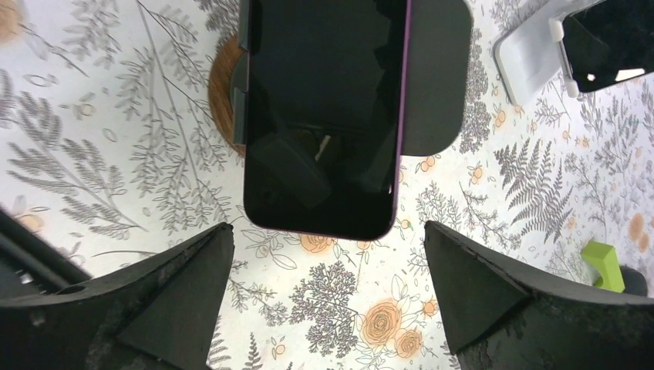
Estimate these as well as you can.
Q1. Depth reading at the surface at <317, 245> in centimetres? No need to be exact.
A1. I'd estimate 25 centimetres.

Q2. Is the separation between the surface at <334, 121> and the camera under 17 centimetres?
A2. yes

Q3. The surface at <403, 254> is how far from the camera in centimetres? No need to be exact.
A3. It's about 29 centimetres away.

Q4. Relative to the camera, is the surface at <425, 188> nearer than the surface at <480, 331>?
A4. no

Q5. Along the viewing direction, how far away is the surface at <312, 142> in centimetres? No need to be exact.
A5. Maybe 14 centimetres.

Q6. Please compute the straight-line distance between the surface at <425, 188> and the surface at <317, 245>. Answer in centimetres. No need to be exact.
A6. That's roughly 11 centimetres.

